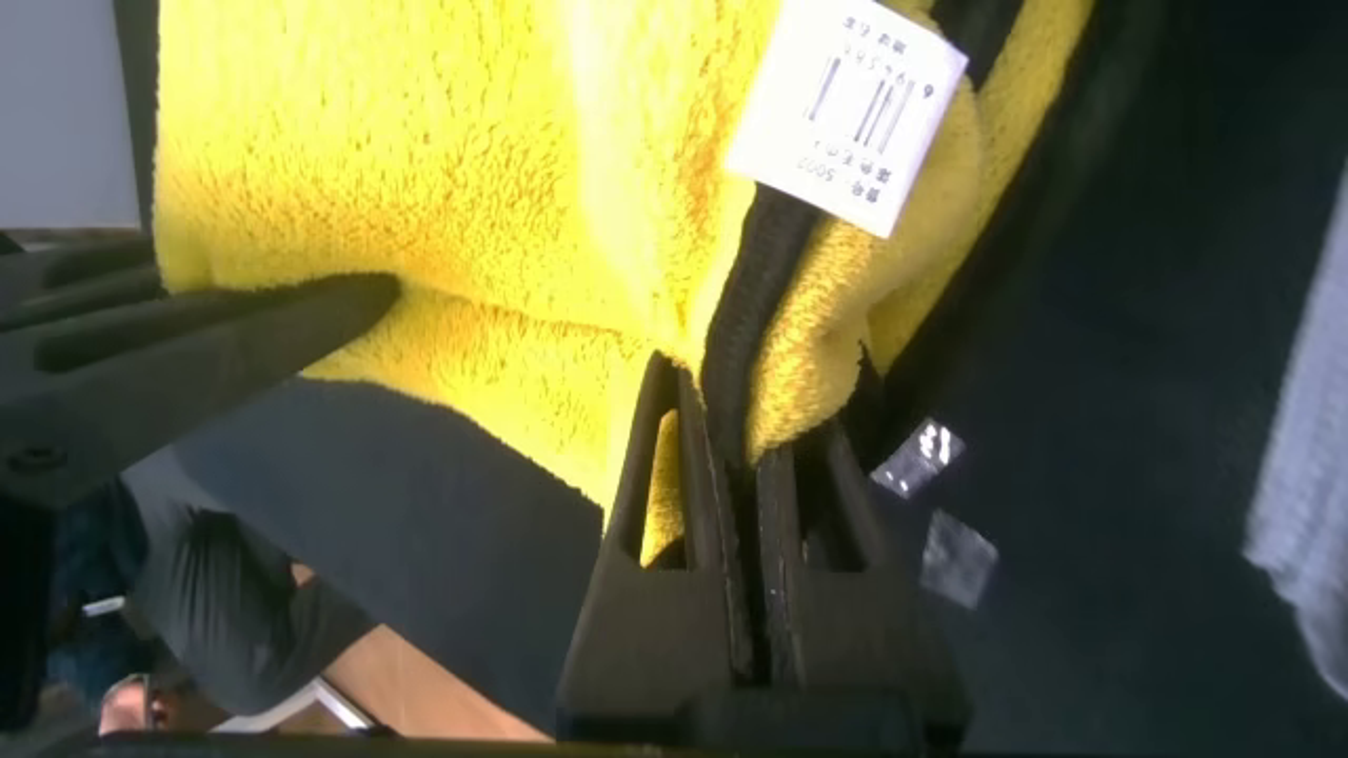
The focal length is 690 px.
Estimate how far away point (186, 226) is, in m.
0.120
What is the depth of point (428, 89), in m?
0.104
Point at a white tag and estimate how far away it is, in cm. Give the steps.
Position in the image: (847, 110)
Endpoints: (760, 67), (931, 144)
Size in pixels = √((931 - 760)² + (144 - 67)²) = 188 px
True size ≈ 2.2 cm
Depth = focal length · true size / size in pixels = 690 · 2.2 / 188 = 8.1 cm
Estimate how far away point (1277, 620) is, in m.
0.171
